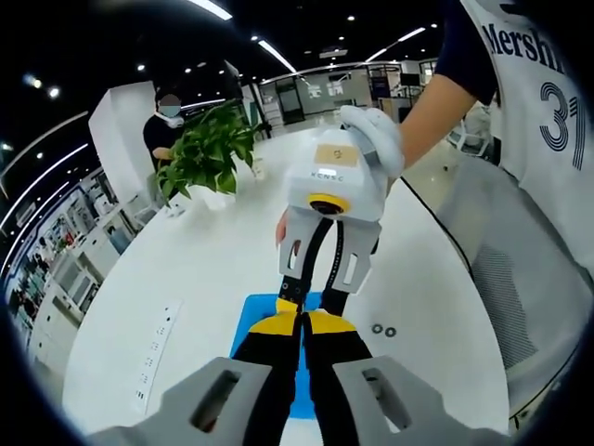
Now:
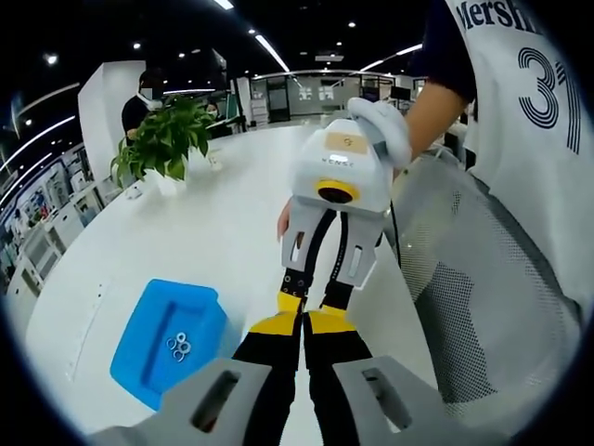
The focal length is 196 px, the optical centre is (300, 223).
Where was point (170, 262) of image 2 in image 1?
[249, 274]
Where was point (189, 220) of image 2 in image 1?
[254, 231]
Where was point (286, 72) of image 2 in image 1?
[293, 72]
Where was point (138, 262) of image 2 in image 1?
[209, 279]
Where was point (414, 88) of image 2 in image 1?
[421, 72]
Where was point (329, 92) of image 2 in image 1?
[337, 87]
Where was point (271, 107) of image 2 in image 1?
[284, 109]
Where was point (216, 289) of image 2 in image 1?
hidden
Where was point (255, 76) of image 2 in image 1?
[263, 81]
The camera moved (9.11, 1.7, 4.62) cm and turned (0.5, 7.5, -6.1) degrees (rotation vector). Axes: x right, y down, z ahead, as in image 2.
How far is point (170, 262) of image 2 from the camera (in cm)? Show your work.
Same point in image 1: (249, 274)
Lens distortion: too large to triangulate
Depth by eye ≈ 31.8 cm
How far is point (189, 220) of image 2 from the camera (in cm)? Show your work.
Same point in image 1: (254, 231)
Lens distortion: too large to triangulate
Depth by eye ≈ 43.6 cm
